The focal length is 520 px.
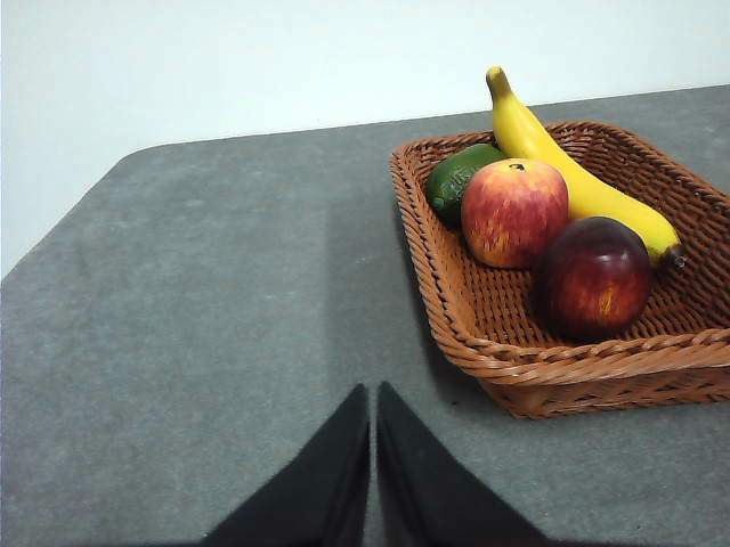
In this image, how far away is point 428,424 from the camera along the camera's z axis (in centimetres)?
26.4

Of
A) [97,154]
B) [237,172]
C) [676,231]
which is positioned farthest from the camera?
[97,154]

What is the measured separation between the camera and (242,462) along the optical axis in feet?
0.83

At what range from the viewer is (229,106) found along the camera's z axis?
2.258 feet

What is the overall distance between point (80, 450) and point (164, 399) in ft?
0.15

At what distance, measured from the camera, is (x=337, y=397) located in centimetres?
28.6

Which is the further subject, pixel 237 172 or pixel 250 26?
pixel 250 26

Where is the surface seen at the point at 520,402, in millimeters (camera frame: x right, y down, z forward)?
(69, 61, 245)

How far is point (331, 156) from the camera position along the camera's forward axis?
2.025ft

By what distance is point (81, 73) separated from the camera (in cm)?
65.1

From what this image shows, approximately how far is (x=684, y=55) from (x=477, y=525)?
0.83 meters

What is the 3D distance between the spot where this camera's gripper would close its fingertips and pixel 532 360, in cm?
10.9

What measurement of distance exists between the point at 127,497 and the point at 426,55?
0.61 m

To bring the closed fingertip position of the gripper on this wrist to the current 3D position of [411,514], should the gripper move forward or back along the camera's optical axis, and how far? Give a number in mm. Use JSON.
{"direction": "back", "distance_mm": 47}

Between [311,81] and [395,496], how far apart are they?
0.66 metres

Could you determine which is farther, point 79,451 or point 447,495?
point 79,451

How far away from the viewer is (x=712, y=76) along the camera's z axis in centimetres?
72.6

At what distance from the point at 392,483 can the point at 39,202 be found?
806mm

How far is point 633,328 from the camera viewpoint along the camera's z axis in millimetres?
300

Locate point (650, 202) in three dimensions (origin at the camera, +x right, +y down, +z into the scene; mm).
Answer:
(195, -51, 366)

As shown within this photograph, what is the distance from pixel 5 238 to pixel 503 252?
747 millimetres

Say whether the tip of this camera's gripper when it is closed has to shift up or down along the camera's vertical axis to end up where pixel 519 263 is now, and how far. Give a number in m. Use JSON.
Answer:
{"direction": "up", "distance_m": 0.037}

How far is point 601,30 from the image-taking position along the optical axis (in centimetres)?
67.8

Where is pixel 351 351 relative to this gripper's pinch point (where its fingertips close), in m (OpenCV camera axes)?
(-0.014, 0.018, 0.194)

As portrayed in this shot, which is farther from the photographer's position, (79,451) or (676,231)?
(676,231)

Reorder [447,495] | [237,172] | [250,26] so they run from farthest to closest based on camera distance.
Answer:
[250,26]
[237,172]
[447,495]

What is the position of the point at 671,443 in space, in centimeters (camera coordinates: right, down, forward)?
(13.9, 7.9, 24.3)
